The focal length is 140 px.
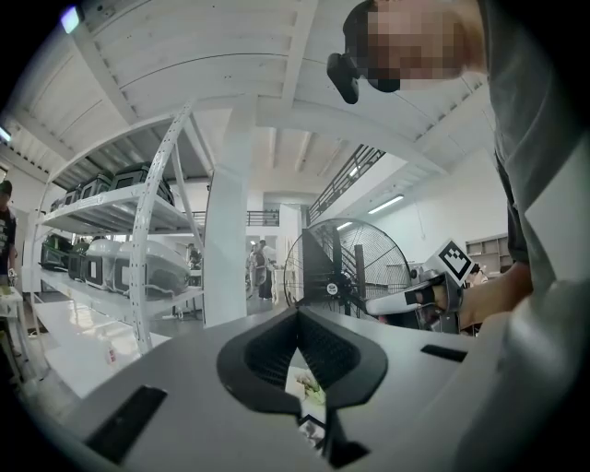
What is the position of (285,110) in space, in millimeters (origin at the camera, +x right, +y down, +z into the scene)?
(-109, -1345, 1185)

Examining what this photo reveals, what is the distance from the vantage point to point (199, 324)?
1.613m

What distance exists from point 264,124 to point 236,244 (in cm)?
131.7

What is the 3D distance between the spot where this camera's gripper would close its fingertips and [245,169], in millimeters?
1034

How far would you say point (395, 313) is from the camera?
170 mm

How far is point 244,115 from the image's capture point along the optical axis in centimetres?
101.0

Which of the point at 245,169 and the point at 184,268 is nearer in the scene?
the point at 184,268

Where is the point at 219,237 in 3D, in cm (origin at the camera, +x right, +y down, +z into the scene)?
(-45.5, 0.9, 77.7)

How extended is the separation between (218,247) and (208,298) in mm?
306

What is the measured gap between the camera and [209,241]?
29.75 inches

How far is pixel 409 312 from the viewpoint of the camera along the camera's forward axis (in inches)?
6.08

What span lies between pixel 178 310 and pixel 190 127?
2737 millimetres

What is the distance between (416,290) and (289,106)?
1.799m

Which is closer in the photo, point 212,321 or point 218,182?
point 212,321

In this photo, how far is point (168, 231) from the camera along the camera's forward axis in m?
0.824

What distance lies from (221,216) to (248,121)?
93.3 centimetres

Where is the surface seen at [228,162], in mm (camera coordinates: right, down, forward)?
(-486, -529, 879)

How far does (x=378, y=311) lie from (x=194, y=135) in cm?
108.7

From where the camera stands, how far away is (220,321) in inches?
26.83

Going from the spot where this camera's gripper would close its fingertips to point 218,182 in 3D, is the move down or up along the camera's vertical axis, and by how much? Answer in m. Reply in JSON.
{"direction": "up", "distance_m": 0.417}

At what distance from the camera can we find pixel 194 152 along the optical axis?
0.686 m

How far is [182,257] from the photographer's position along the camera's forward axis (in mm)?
638

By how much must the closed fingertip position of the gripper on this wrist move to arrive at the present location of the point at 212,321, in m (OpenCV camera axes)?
(-0.494, 0.447, 0.559)

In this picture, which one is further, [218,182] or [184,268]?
[218,182]
